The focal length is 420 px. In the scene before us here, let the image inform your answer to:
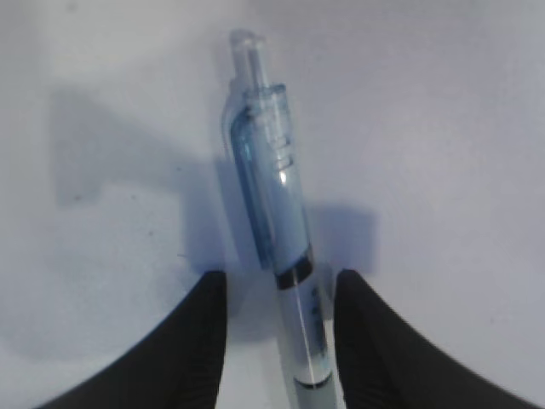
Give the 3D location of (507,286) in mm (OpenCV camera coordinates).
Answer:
(70, 29, 127)

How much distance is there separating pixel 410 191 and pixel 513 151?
1.17 inches

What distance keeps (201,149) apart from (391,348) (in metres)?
0.062

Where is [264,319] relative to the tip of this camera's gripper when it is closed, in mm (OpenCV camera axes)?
(-5, 5, 1)

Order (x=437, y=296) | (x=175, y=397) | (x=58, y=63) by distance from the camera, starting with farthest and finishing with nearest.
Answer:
(x=437, y=296), (x=58, y=63), (x=175, y=397)

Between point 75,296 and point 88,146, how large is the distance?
4.2cm

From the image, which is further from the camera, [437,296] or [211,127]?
[437,296]

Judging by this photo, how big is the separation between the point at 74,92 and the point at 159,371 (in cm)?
6.6

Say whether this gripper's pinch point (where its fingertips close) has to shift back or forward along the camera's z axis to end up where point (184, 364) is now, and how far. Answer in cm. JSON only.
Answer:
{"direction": "back", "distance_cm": 4.7}

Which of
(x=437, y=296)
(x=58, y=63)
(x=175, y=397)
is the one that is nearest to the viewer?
(x=175, y=397)

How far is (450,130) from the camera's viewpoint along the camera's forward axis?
0.110 meters

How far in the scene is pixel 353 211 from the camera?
0.115 m

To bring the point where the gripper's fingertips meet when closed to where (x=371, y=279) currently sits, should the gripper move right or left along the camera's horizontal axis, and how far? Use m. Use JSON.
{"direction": "right", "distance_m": 0.026}

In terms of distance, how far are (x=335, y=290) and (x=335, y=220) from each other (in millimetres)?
20

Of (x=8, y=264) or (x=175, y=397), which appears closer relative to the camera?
(x=175, y=397)

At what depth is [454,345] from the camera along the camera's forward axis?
0.132 metres

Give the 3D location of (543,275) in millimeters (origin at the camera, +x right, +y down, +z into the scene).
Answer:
(81, 25, 127)

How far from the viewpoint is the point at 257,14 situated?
0.097m

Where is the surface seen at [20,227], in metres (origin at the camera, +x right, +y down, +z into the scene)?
(-0.064, 0.009, 0.107)

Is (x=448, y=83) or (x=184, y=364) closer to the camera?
(x=184, y=364)

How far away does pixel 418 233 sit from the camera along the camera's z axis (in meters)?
0.119

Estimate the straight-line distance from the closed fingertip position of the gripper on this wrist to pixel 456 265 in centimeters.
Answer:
5.2

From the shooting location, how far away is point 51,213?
0.349 ft

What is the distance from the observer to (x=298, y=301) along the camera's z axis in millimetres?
111

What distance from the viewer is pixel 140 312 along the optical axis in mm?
117

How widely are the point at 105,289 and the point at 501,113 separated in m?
0.115

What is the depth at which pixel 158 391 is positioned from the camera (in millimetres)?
65
